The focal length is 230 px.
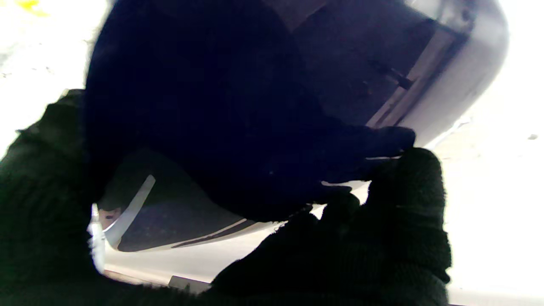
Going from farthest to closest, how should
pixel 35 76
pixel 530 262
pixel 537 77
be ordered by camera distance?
1. pixel 530 262
2. pixel 35 76
3. pixel 537 77

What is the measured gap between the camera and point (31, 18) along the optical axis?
114 mm

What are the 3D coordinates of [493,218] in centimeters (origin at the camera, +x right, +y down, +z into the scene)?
(16.7, 4.8, 17.2)

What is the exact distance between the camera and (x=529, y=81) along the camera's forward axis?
9.6 cm

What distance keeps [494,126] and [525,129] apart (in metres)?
0.014

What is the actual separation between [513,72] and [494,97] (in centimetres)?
1.3

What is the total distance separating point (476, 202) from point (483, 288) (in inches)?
8.69

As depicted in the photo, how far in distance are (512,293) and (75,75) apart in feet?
1.641

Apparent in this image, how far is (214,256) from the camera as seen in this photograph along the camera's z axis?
14.31 inches

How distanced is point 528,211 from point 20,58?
13.53 inches

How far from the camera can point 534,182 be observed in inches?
5.44

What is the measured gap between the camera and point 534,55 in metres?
0.088

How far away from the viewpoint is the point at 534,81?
3.77 inches

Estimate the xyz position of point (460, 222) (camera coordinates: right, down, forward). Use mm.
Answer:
(150, 53, 183)

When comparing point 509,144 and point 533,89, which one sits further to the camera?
point 509,144

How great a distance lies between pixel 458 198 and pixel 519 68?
0.100 metres

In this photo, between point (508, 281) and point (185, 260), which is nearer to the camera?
point (508, 281)

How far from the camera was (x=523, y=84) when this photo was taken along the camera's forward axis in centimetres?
9.8

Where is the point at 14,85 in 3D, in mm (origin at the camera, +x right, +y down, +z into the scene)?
(-172, -46, 152)

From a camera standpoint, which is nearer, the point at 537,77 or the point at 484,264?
the point at 537,77

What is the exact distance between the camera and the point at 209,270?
1.431 feet

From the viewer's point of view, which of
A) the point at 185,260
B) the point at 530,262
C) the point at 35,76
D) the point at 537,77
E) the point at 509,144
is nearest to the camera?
the point at 537,77

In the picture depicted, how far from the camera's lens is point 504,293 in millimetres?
287
